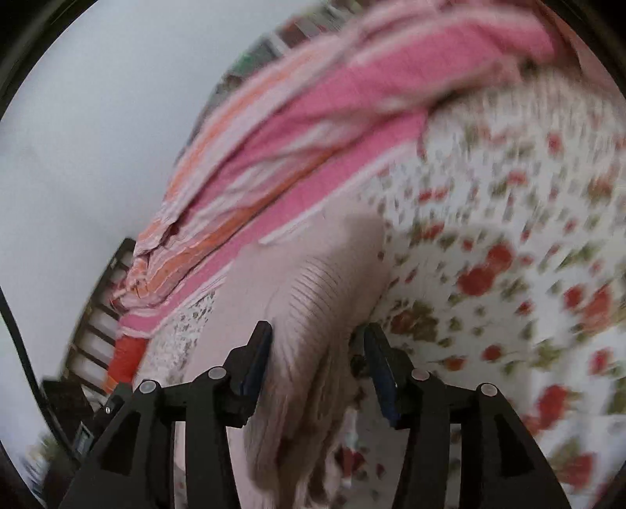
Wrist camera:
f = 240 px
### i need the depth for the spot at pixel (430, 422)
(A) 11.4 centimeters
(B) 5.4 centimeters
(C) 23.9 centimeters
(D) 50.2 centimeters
(B)

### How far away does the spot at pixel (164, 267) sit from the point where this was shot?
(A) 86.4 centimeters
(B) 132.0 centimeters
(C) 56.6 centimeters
(C)

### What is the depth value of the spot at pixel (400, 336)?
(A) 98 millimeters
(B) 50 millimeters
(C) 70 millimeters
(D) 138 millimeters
(D)

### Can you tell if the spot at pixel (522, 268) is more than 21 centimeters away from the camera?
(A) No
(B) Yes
(A)

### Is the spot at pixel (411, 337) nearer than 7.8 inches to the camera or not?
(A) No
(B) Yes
(B)

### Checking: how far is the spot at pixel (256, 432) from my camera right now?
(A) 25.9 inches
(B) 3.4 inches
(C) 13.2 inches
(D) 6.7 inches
(B)

